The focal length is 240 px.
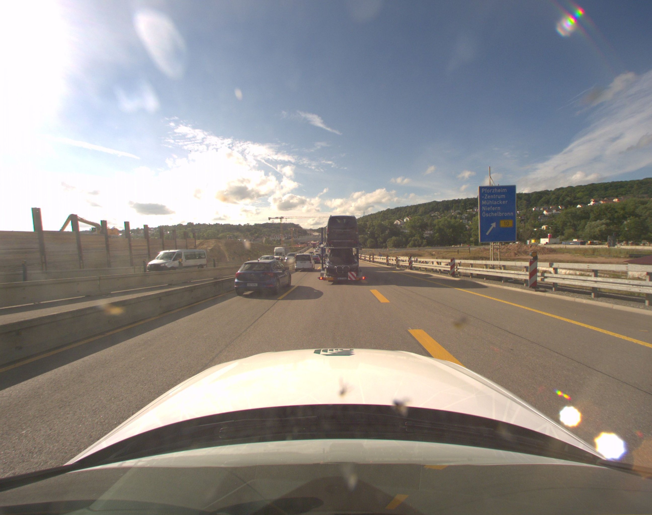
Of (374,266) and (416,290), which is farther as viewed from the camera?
(374,266)

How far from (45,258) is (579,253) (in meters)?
115

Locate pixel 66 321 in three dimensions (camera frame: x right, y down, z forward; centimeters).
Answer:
(-483, 119, 446)

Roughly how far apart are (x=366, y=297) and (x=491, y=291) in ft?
17.0

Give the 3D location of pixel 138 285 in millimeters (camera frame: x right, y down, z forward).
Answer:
(-9634, 1468, 12235)

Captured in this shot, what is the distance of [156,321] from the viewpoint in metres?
6.07

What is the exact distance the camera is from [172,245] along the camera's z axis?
38836mm

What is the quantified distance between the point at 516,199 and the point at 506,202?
52 cm

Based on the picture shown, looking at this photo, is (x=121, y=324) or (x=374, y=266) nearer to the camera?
(x=121, y=324)

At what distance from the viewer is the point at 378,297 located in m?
8.95

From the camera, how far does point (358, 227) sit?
44.5 feet

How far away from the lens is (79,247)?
2406 centimetres

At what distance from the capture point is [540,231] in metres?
9.30

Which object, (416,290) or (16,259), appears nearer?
(416,290)

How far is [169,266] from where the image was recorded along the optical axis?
21.8 meters

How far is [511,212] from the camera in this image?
1307 cm

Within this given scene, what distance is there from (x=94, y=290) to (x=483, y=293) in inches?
625

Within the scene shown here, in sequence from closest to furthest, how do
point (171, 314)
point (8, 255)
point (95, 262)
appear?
point (171, 314)
point (8, 255)
point (95, 262)

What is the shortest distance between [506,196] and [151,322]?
16.3 meters

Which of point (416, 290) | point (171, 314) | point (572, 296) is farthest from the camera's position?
point (416, 290)

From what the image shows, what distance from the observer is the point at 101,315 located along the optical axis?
513 centimetres

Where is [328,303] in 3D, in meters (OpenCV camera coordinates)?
(-0.08, 1.52, 7.88)

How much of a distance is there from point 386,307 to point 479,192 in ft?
32.8
